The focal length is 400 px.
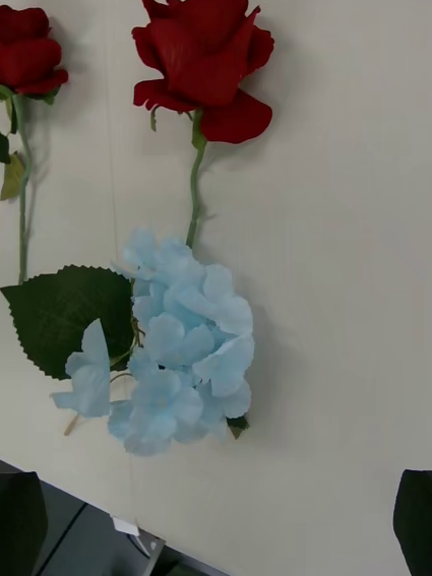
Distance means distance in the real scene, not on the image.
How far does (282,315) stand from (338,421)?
0.298 feet

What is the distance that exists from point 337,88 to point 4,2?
1.110 ft

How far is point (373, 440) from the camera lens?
0.965ft

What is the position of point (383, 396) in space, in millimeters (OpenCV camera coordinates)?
(119, 77, 284)

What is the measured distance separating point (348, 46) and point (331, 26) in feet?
0.054

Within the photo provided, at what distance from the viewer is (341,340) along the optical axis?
0.290 m

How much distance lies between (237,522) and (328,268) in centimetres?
25.9

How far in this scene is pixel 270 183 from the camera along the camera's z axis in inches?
11.42

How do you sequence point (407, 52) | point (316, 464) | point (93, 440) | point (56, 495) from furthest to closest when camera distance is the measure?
point (56, 495), point (93, 440), point (316, 464), point (407, 52)

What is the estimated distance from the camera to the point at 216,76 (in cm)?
24.0

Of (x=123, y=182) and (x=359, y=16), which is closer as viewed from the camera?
(x=359, y=16)

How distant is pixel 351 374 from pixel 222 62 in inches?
8.88

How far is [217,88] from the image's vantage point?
24.8 cm

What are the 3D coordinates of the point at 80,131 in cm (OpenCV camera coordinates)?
(-12.4, -14.4, 36.4)

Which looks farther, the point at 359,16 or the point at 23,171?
the point at 23,171

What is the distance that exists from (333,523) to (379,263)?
0.714 ft

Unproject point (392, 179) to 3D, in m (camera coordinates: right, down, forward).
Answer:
(0.112, -0.069, 0.252)

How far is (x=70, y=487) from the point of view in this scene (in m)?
0.493

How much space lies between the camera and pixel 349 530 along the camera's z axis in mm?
320

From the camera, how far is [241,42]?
23.1cm

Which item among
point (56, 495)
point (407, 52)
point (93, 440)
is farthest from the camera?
point (56, 495)

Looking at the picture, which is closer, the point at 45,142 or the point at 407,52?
the point at 407,52

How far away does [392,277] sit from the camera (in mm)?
264
